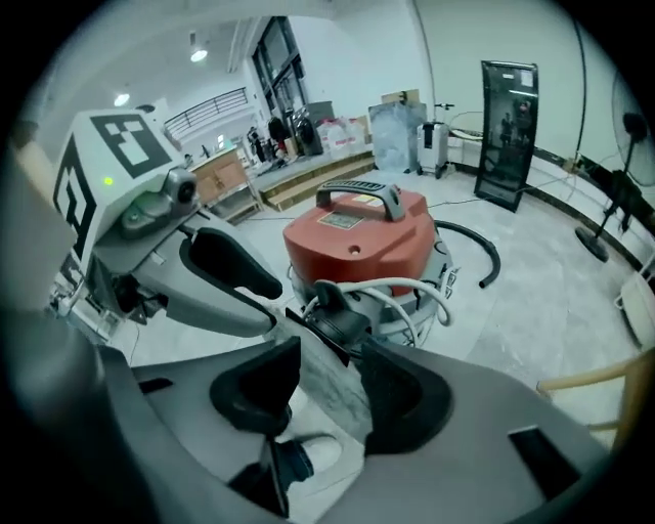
Input: Answer this for the image: the spot at pixel (x=255, y=263) closer to the camera than the red vacuum cleaner at (x=359, y=242)?
Output: Yes
Input: Depth of the spot at pixel (x=362, y=178) minus depth of the black inlet at (x=337, y=312) in inches?
Output: 61.0
Input: How far is the spot at pixel (x=470, y=274) from where the picture was taken in inches?
Output: 21.5
Input: Of the spot at pixel (x=262, y=147) and the spot at pixel (x=322, y=323), which sits deeper in the scene?
Output: spot at pixel (x=262, y=147)
Input: What distance is the spot at pixel (x=392, y=214) from the camera at in inches?
Output: 6.9
Input: depth of the spot at pixel (x=356, y=148)
Answer in inches.
Output: 82.4
Input: What's the spatial distance between the red vacuum cleaner at (x=359, y=242) and the black inlet at (x=337, y=312) in inches?
Output: 3.2
Input: Using depth, how far is the spot at pixel (x=362, y=178) from the spot at pixel (x=392, y=214) in inches?
Output: 72.6
